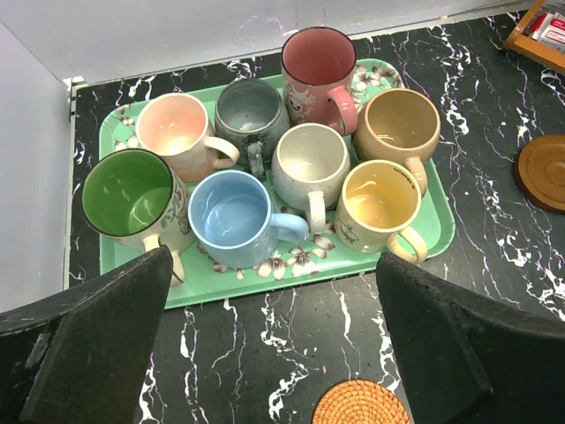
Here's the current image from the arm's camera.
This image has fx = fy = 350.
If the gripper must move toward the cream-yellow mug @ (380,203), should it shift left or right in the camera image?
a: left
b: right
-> b
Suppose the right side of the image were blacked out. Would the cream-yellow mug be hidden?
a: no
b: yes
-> b
